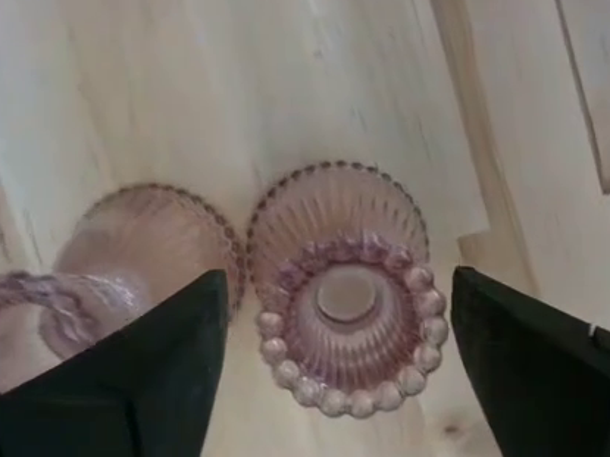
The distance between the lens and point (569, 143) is 18 cm.
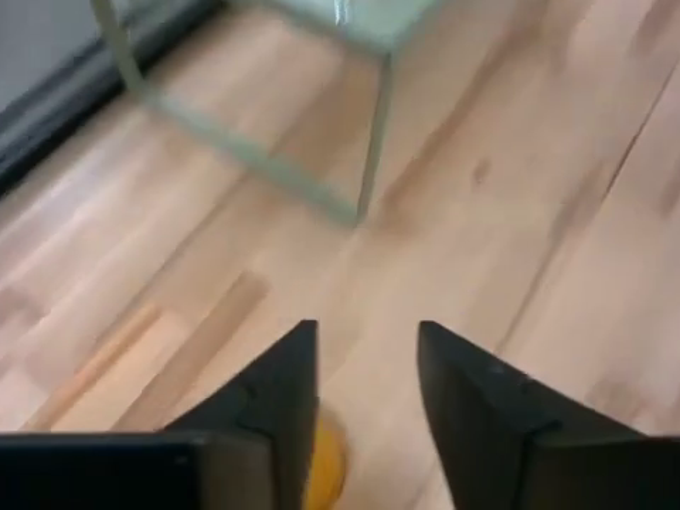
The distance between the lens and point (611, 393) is 27 cm.
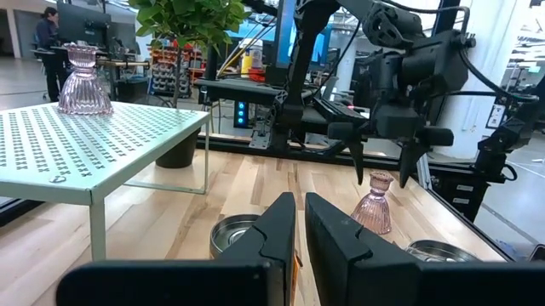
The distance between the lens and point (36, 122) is 31 cm.
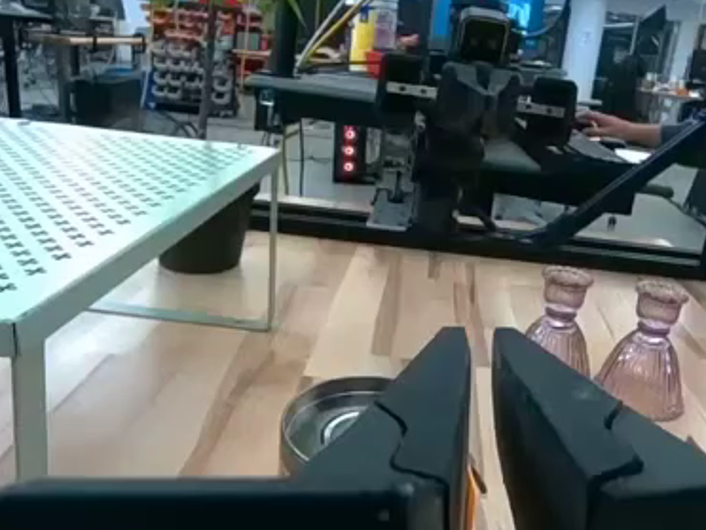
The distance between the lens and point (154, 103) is 343 cm.
